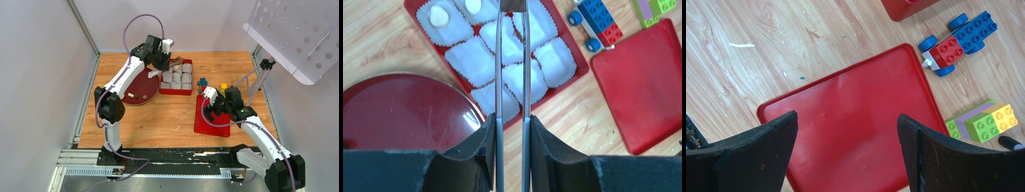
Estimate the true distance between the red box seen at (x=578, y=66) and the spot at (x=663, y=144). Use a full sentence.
distance from the red box seen at (x=578, y=66) to the spot at (x=663, y=144) is roughly 0.299 meters
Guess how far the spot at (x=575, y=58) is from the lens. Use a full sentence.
Seen from the camera, the spot at (x=575, y=58) lies at a depth of 0.323 meters.
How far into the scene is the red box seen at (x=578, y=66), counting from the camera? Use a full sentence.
Looking through the camera, the red box seen at (x=578, y=66) is about 0.324 meters away.
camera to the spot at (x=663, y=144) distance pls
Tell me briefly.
The depth at the spot at (x=663, y=144) is 0.405 meters.
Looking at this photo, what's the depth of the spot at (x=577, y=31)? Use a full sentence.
Relative to the camera, the spot at (x=577, y=31) sits at a depth of 0.346 meters.
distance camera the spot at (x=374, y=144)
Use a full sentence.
The estimated depth of the spot at (x=374, y=144) from the camera is 0.316 meters.
